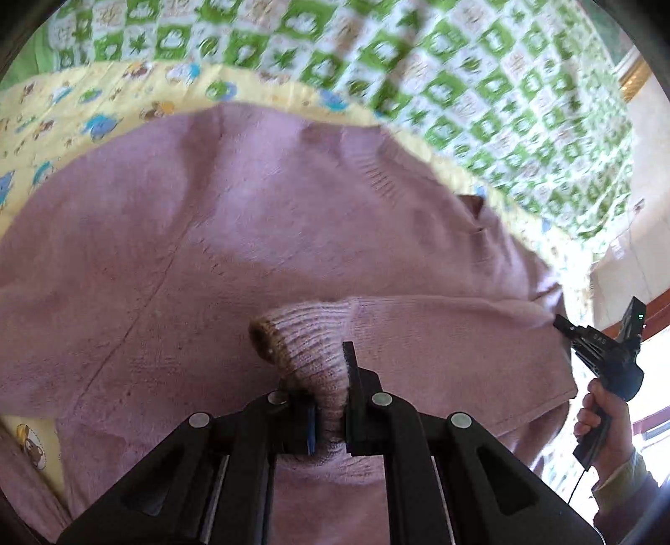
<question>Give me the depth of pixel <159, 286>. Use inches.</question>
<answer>3.8</answer>
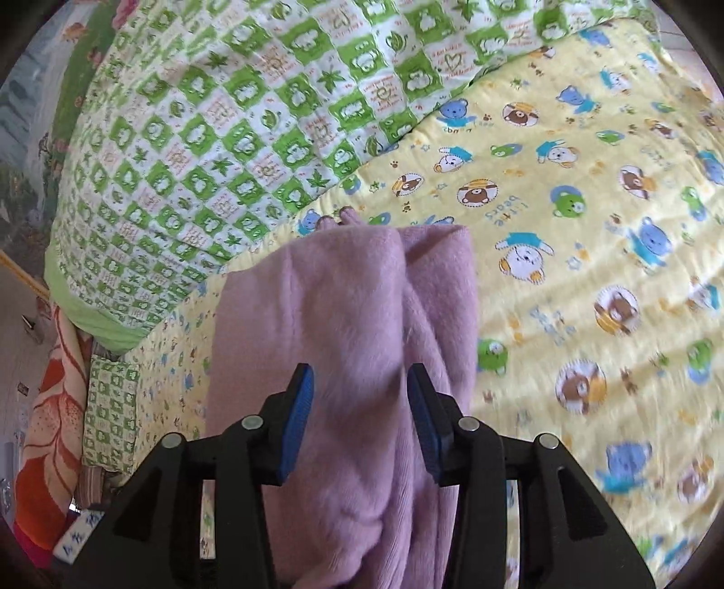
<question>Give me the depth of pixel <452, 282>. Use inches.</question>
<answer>6.0</answer>
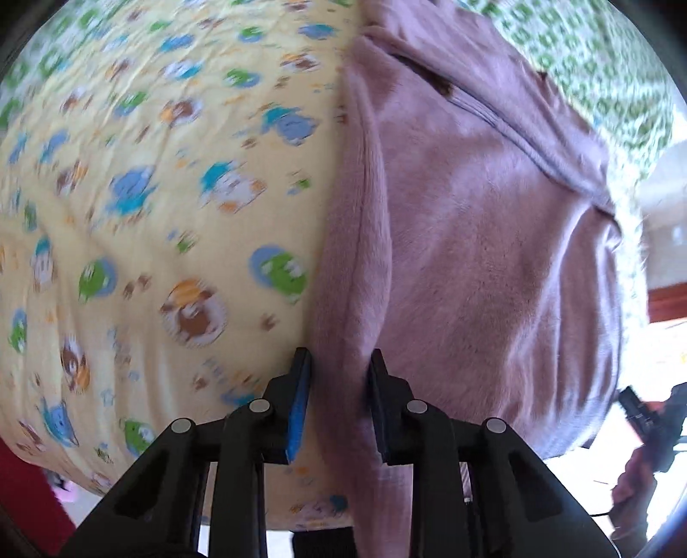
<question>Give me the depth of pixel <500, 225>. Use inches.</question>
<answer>6.6</answer>
